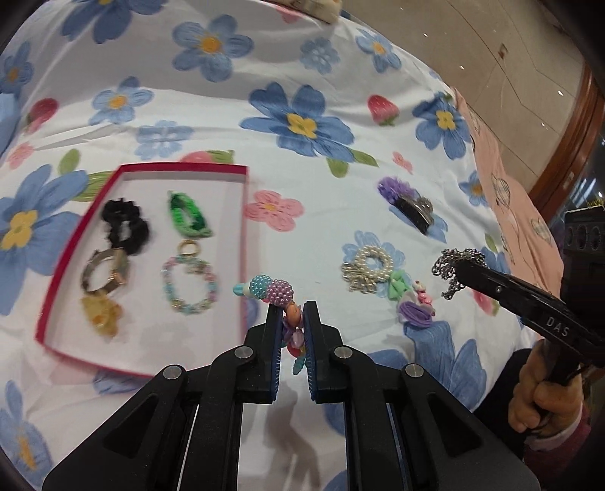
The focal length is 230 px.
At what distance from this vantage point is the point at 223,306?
0.685ft

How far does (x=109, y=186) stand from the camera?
25.3 cm

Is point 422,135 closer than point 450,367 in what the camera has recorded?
No

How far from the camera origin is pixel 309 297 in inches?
9.46

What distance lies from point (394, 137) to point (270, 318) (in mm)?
703

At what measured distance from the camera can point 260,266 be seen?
252 millimetres

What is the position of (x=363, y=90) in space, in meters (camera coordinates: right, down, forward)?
(0.204, -0.453, 0.531)

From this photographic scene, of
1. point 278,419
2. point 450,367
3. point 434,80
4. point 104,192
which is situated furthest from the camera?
point 434,80

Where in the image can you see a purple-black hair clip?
[408,201]

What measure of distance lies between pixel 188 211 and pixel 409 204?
1.252 ft

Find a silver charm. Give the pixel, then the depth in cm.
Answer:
(368, 266), 29.8 cm

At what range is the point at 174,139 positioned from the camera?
357 mm

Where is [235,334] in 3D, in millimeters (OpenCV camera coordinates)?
(-50, 77, 194)

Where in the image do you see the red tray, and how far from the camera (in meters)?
(239, 226), 0.281 meters

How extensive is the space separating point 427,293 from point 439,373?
126 mm

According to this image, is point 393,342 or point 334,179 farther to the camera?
point 334,179

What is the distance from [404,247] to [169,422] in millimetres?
369

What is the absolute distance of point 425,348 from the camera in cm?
20.1

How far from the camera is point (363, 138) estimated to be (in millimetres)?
566

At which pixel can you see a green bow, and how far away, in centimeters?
(397, 284), 26.9 centimeters

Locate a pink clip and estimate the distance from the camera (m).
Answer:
[423, 297], 0.271 m

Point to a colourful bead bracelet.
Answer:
(278, 292)

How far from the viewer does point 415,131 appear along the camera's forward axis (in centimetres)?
60.2
